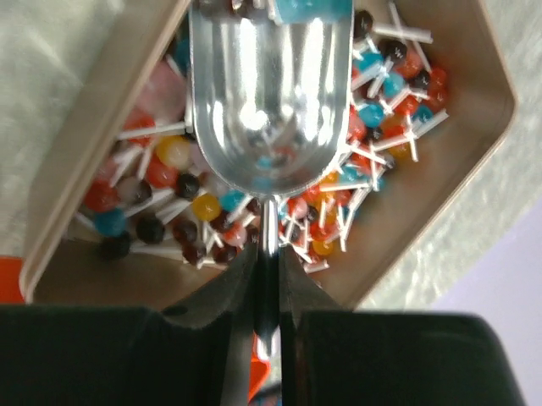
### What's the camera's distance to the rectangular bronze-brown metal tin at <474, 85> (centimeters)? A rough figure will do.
18

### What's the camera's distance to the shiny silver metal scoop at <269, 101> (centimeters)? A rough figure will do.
12

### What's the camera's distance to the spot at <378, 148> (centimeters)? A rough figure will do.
21

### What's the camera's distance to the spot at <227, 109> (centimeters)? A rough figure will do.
12

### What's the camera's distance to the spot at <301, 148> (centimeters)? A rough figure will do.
13

